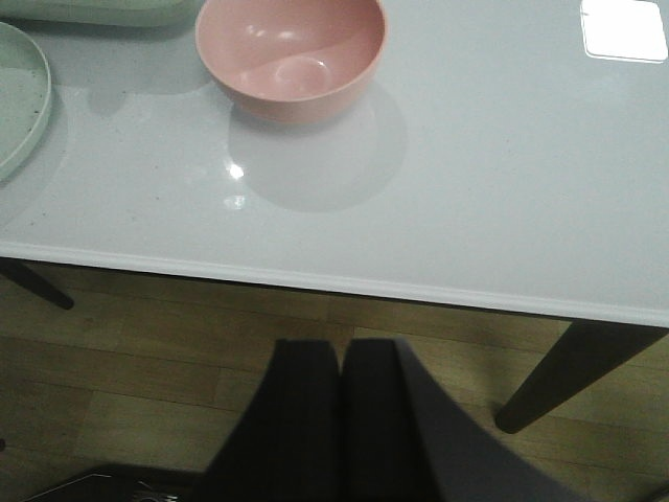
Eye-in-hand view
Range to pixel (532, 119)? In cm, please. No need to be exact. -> About 40 cm.
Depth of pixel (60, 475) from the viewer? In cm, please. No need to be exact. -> About 100 cm.
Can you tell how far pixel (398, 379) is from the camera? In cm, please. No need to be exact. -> About 9 cm.
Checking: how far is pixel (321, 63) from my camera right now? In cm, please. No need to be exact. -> About 41 cm.
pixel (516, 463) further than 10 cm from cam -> No.
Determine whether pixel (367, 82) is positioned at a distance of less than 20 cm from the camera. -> No.
